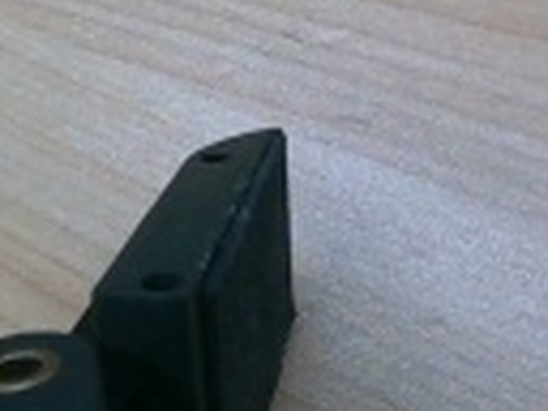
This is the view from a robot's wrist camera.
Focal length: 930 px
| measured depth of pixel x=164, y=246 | 0.07 m |
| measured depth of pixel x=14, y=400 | 0.06 m |
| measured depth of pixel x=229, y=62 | 0.13 m |
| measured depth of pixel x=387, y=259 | 0.11 m |
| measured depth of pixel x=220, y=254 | 0.07 m |
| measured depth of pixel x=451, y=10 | 0.13 m |
